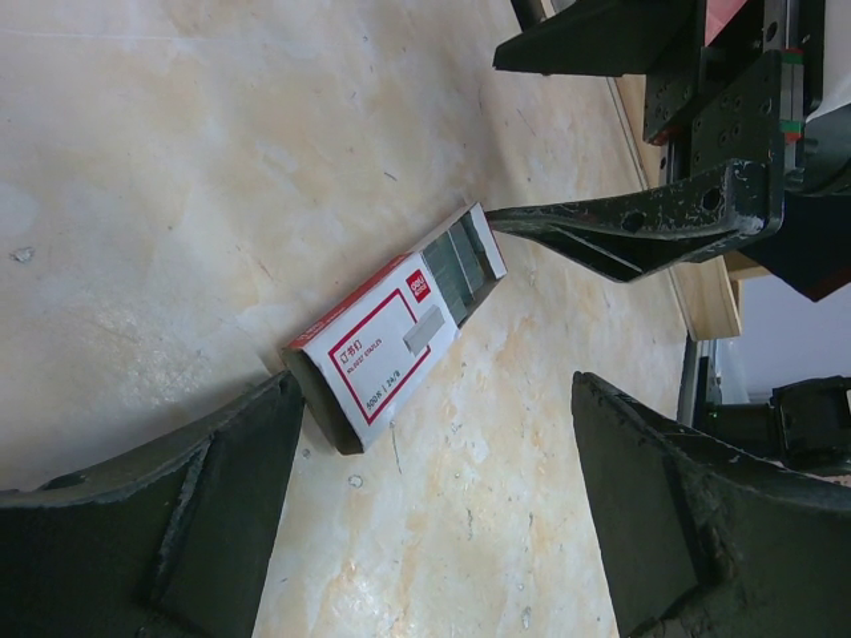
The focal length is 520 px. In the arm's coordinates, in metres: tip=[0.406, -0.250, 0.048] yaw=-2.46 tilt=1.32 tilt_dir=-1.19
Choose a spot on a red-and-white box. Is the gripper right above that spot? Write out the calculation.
Red-and-white box: pixel (362, 359)
Where the gripper would land: (380, 395)
Error right in the image ≈ -0.009 m
Error up in the image ≈ 0.010 m
Image right, in the arm's axes = (cos(yaw), sin(yaw)) = (cos(-2.46), sin(-2.46)) = (-0.777, -0.630)
Image up, in the arm's axes = (-sin(yaw), cos(yaw)) = (0.630, -0.777)
Move = error right · image right + error up · image up = -0.009 · (-0.777, -0.630) + 0.010 · (0.630, -0.777) = (0.013, -0.002) m
Target = tip + move = (0.406, -0.250) + (0.013, -0.002) = (0.419, -0.252) m
Distance to move = √(0.013² + (-0.002)²) = 0.013 m
Lined up (within 0.02 m)? 0.013 < 0.02, so yes
